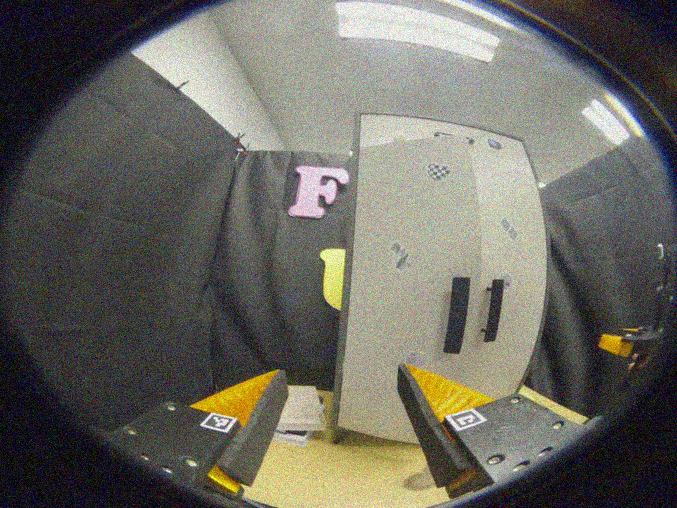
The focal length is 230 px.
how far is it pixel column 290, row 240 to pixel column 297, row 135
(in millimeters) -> Around 2144 millimeters
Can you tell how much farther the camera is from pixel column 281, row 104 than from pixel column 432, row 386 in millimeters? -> Around 1784 millimeters
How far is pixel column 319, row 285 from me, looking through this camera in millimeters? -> Around 1035 millimeters
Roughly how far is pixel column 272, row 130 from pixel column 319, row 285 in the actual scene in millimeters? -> Around 2229 millimeters
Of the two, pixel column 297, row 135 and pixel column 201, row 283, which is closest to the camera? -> Pixel column 201, row 283
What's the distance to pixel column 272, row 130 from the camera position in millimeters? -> Around 2169 millimeters
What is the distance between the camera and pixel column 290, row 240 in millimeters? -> Around 1072 millimeters
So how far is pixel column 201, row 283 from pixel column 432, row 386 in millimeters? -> Around 993 millimeters
